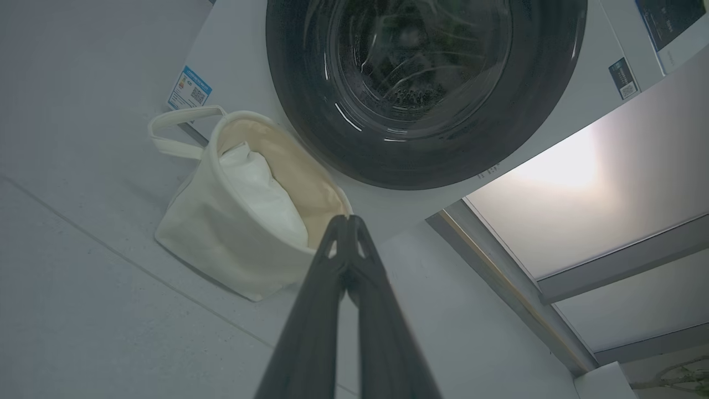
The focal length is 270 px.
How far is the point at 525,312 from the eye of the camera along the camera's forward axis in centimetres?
168.3

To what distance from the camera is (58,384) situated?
30.7 centimetres

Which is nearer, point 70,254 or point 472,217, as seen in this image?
point 70,254

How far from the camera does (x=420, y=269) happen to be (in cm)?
109.8

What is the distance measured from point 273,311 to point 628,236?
212.0 centimetres

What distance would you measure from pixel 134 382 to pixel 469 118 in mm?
667

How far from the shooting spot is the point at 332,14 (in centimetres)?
45.5

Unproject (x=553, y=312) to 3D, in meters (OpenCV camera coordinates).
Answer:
(1.457, 0.863, 1.912)

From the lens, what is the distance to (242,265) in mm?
464

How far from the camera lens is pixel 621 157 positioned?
4.425ft

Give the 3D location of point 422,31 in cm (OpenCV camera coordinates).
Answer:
(12.0, -27.5, 45.8)

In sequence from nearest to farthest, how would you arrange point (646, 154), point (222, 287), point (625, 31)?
point (625, 31), point (222, 287), point (646, 154)

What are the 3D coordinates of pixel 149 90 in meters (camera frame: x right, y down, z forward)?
(-0.482, -0.246, 0.635)

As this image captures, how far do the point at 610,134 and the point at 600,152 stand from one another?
0.321 feet

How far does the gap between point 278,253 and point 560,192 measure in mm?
1734

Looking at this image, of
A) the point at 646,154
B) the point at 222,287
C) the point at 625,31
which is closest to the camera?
the point at 625,31

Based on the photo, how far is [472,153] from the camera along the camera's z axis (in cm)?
49.8

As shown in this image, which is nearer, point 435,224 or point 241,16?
point 241,16

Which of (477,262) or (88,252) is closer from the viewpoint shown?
(88,252)

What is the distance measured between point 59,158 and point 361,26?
1.829ft

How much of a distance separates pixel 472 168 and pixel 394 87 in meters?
0.212

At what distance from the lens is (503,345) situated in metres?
1.311

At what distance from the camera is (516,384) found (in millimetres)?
1188
